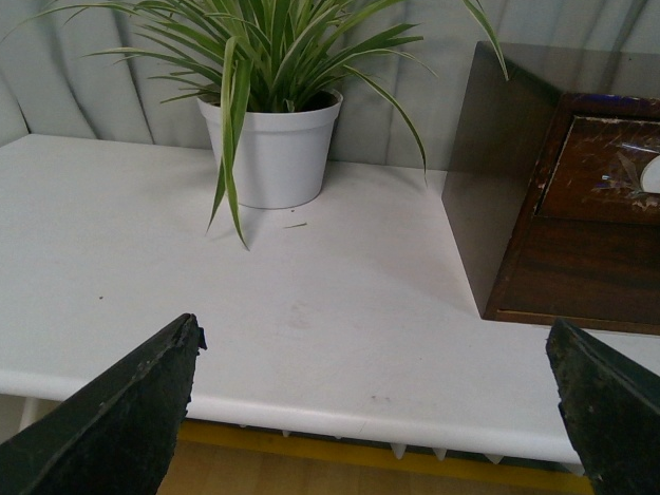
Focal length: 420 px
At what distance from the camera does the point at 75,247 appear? The camera is 50 cm from the point at 75,247.
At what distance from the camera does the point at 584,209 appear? The camera is 33 cm from the point at 584,209.
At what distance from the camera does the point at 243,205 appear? The camera is 59 cm from the point at 243,205.
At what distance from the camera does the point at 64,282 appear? The camera is 44 cm from the point at 64,282.
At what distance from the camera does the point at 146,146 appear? The camera is 79 cm from the point at 146,146.
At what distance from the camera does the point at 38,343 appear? The camera is 37 cm from the point at 38,343.
